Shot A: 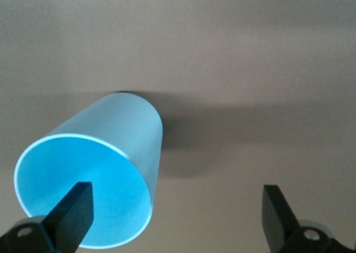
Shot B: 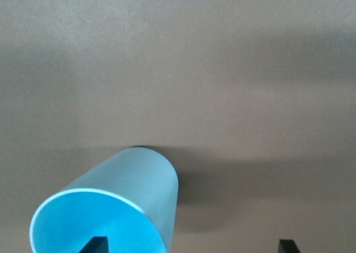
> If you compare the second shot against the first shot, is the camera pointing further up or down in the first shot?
down
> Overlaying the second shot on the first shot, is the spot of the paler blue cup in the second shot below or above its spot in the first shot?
below
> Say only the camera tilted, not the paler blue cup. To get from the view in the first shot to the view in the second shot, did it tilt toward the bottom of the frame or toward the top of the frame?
toward the top of the frame
